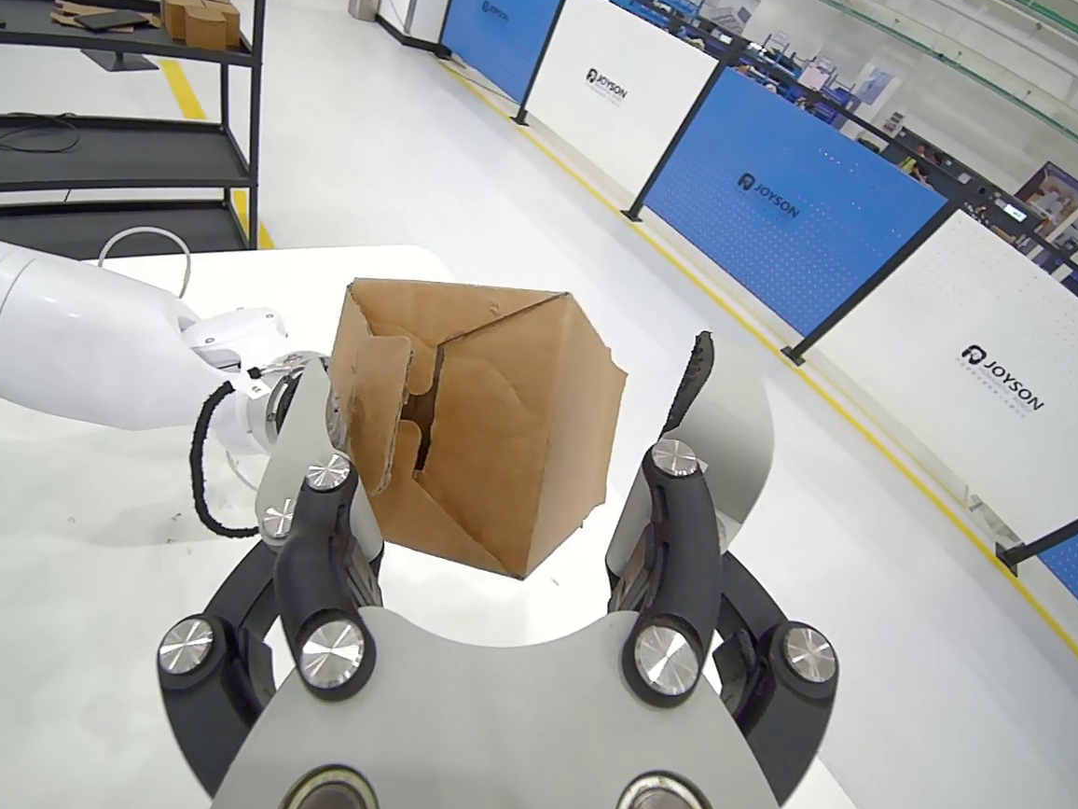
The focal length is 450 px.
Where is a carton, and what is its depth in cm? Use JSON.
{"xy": [480, 402], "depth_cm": 13.2}
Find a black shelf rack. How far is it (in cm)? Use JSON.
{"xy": [62, 152], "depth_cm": 104.8}
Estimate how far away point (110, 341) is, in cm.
25.3
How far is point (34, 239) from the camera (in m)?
1.057
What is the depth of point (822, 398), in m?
2.226
